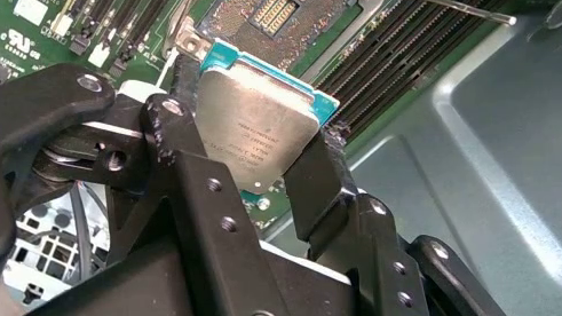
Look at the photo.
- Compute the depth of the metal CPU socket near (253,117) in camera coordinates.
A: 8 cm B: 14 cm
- B: 14 cm
